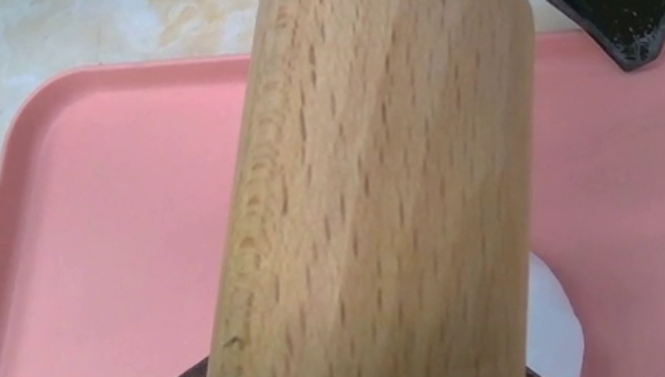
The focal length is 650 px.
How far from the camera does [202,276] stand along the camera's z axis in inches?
9.82

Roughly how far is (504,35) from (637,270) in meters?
0.158

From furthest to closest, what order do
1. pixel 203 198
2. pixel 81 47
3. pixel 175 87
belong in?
pixel 81 47, pixel 175 87, pixel 203 198

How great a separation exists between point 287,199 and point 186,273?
0.652 feet

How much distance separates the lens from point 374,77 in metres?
0.065

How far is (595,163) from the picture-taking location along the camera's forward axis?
21.4cm

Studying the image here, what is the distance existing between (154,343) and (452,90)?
211 millimetres

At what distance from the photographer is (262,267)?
0.062 m

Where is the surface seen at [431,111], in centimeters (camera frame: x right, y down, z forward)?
(1.0, -0.8, 6.4)

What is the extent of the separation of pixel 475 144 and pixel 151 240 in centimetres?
21.6

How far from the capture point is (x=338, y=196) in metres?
0.060

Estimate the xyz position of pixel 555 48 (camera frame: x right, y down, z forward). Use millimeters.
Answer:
(81, -51, 230)

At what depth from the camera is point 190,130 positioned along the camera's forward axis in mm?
270

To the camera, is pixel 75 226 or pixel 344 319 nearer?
pixel 344 319

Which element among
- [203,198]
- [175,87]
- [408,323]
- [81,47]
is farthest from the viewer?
[81,47]

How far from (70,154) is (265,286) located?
9.79 inches

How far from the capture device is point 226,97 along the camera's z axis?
270mm

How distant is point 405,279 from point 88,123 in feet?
0.844

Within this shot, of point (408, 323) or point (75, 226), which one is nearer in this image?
point (408, 323)

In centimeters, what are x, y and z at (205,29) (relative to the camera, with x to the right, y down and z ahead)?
(-5.4, -6.8, 28.4)

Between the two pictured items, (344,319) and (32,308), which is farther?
(32,308)

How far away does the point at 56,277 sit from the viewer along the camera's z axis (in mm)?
270

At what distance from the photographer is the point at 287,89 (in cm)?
6.9
